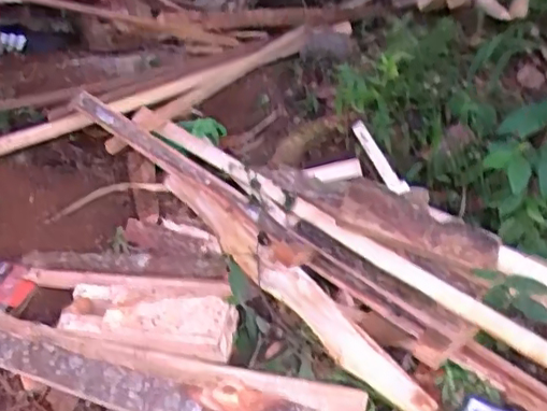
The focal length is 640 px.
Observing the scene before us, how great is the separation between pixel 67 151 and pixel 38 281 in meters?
0.352

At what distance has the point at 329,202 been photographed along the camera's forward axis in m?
1.057

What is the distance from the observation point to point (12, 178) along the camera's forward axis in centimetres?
126.0

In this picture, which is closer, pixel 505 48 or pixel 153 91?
pixel 505 48

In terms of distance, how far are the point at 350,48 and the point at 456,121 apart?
46.6 cm

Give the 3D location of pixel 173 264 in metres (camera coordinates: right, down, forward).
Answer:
(-0.173, 0.101, 1.108)

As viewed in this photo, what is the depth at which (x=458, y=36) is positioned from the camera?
1.572 m

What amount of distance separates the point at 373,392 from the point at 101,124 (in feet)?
2.465

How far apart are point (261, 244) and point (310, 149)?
33.4 cm

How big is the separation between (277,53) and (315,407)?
1029 mm

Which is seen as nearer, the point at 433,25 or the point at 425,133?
the point at 425,133

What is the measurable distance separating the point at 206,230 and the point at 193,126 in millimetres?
382

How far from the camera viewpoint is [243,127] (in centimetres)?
149.3

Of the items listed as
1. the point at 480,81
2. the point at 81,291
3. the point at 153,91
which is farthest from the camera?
the point at 153,91

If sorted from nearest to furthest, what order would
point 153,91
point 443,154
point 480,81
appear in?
1. point 443,154
2. point 480,81
3. point 153,91

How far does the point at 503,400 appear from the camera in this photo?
2.939ft

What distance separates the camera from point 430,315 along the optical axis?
919mm

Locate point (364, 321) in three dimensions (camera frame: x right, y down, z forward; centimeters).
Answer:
(14.6, 18.5, 102.6)

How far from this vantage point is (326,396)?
894 mm

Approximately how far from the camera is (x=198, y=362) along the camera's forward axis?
93.9cm

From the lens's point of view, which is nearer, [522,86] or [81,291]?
[81,291]

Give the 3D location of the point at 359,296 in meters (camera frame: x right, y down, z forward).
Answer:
(0.135, 0.143, 1.011)

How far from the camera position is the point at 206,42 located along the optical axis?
1.554 m
